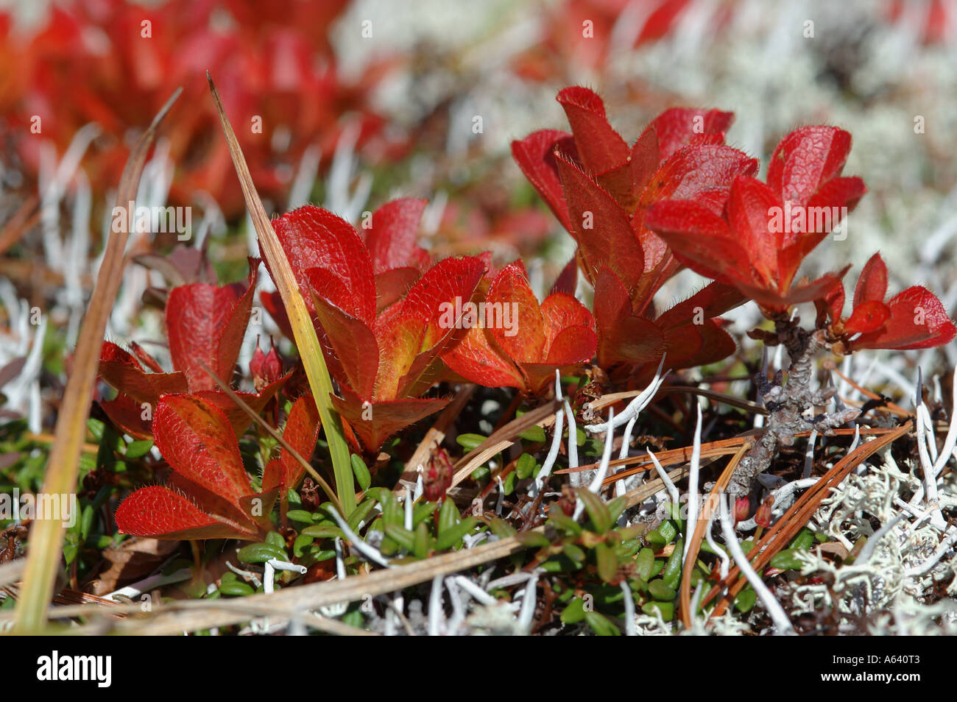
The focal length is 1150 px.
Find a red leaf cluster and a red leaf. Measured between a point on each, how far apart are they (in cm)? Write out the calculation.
Red leaf cluster: at (621, 229), depth ≈ 15.7 cm
Red leaf: at (600, 227), depth ≈ 15.8 cm
Offset across the image ≈ 0.3 cm
Depth offset = 15.8 - 15.7 = 0.1 cm
Distance = sqrt(offset across the image^2 + depth offset^2) = sqrt(0.3^2 + 0.1^2) = 0.3 cm
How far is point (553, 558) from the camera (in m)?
0.154
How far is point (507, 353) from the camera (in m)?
0.165
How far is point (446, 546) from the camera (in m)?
0.152
